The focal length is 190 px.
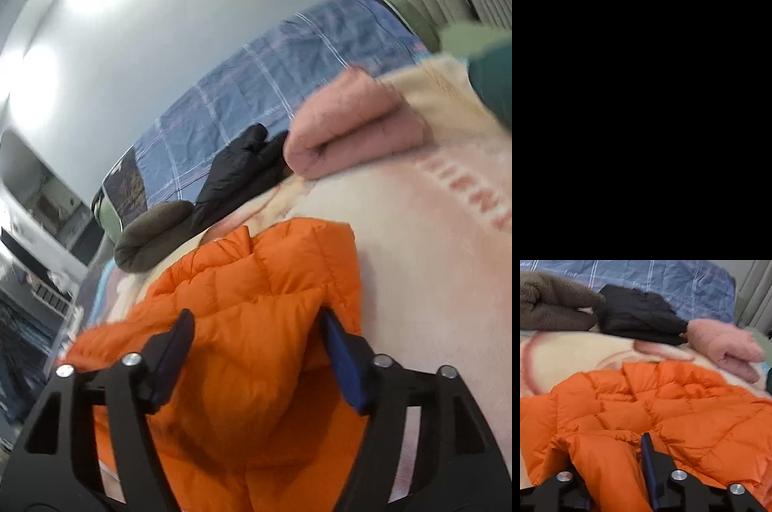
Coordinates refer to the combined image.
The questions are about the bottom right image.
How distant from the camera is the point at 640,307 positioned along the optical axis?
521mm

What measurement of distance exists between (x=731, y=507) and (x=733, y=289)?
151.9cm

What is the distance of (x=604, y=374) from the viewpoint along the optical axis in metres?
0.210

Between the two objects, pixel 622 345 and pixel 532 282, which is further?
pixel 622 345

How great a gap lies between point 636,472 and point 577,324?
1.382 feet

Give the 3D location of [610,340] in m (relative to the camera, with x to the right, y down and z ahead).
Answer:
(-0.078, -0.102, 0.420)

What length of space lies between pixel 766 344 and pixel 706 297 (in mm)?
515

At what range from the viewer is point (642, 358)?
1.334 ft

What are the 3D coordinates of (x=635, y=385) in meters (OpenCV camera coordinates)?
(-0.011, -0.001, 0.207)

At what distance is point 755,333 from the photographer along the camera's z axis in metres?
1.250

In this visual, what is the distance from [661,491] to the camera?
0.241ft

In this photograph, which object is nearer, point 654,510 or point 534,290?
point 654,510

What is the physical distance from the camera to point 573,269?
813 mm

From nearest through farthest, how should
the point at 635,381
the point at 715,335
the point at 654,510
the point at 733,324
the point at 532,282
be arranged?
the point at 654,510 → the point at 635,381 → the point at 532,282 → the point at 715,335 → the point at 733,324

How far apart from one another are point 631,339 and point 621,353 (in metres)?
0.097

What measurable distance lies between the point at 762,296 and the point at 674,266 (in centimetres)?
86.3

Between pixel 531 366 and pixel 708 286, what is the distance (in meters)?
1.240

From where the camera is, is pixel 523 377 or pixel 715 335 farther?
pixel 715 335

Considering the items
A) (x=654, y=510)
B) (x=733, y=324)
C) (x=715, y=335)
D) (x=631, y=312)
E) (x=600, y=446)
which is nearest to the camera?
(x=654, y=510)

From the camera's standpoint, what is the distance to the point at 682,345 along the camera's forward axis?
643 mm

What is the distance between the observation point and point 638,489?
0.251ft

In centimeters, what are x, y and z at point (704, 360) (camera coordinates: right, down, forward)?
(16.6, -7.1, 53.2)

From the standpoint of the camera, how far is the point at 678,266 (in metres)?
1.038
